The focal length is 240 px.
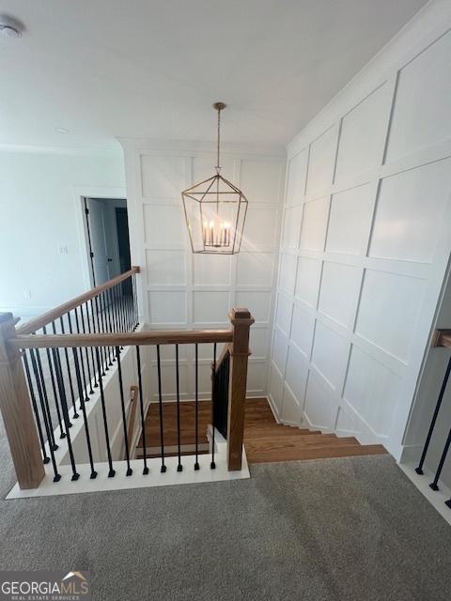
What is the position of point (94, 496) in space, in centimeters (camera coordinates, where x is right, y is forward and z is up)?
(-63, 117, -94)

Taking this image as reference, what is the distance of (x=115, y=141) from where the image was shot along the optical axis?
310 centimetres

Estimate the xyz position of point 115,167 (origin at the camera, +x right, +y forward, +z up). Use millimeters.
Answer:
(-1673, 3695, 2015)

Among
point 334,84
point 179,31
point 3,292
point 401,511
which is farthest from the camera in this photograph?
point 3,292

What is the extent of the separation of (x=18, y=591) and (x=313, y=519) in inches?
45.2

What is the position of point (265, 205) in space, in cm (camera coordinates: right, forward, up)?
(55, 333, 130)

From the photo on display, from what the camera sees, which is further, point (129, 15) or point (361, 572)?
point (129, 15)

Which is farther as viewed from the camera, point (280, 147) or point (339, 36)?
point (280, 147)

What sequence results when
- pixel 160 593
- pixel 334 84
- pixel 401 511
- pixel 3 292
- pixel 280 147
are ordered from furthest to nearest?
pixel 3 292 > pixel 280 147 > pixel 334 84 > pixel 401 511 > pixel 160 593

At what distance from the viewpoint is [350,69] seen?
1.64m

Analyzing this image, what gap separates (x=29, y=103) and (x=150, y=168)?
3.97 feet

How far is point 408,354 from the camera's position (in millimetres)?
1370

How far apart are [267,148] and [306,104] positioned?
1.08m

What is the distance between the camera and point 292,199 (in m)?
3.03

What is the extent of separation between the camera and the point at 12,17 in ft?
4.23

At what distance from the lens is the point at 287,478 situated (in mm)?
1274

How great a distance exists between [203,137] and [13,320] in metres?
2.75

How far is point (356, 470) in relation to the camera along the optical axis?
4.37 feet

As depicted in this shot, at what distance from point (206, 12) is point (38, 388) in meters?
2.08

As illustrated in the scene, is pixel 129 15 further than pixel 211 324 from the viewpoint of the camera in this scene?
No

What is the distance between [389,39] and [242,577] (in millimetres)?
2712

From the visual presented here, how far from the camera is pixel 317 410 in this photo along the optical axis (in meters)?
2.39

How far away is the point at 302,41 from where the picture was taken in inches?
55.4
